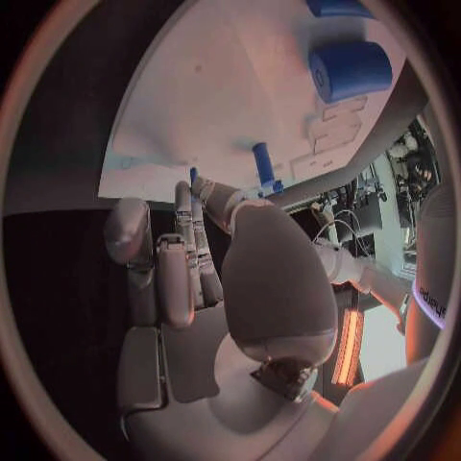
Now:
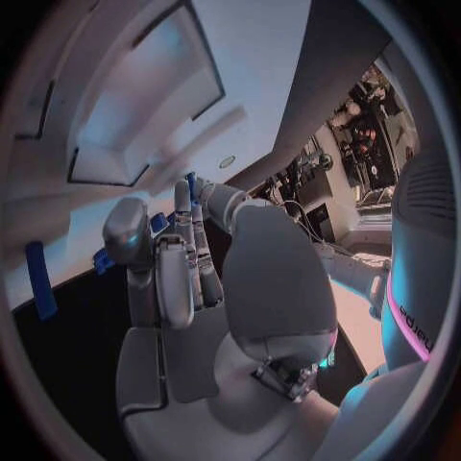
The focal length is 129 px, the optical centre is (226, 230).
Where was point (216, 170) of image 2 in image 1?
[319, 167]
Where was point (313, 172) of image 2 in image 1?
[367, 199]
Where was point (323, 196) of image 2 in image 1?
[373, 226]
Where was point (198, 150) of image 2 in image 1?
[325, 152]
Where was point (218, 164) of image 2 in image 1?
[323, 164]
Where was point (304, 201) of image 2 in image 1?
[355, 225]
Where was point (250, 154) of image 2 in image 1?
[335, 164]
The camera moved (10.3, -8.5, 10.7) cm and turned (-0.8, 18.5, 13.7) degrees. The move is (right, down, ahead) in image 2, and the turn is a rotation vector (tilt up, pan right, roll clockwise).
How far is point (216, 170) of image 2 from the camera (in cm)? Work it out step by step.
Match in image 1: (319, 167)
Lens distortion: too large to triangulate
Depth by eye ~ 16.4 cm
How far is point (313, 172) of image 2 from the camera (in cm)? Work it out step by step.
Match in image 1: (367, 199)
Lens distortion: too large to triangulate
Depth by eye ~ 123.6 cm
